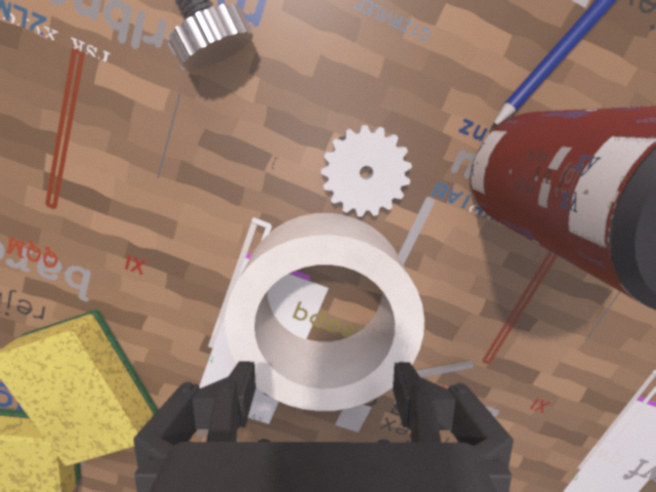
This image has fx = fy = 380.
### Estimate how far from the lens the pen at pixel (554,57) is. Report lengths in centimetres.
19.8

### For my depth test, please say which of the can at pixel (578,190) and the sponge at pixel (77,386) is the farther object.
sponge

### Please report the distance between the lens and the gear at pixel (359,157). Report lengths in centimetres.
21.2

